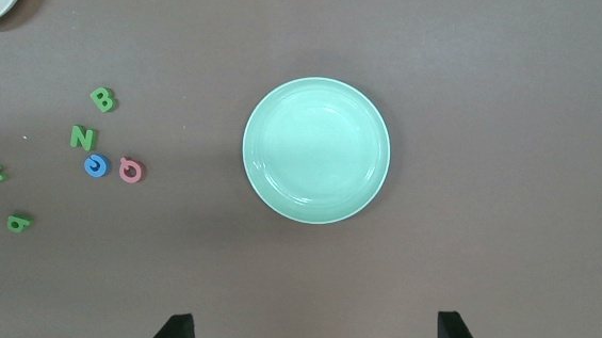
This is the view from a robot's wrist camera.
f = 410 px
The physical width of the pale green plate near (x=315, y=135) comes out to 8 inches.
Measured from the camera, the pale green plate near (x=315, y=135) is 23 inches away.
